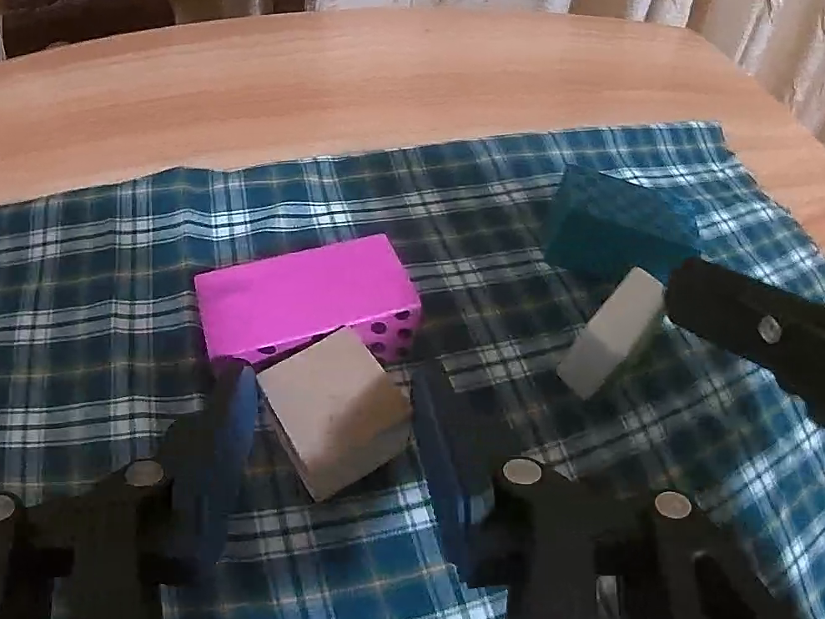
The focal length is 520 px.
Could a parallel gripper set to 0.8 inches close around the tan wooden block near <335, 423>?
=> No.
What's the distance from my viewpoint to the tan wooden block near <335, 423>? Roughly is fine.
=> 12 centimetres.
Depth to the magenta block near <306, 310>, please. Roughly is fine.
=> 14 centimetres.
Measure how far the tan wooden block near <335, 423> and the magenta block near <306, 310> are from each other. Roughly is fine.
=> 3 centimetres.
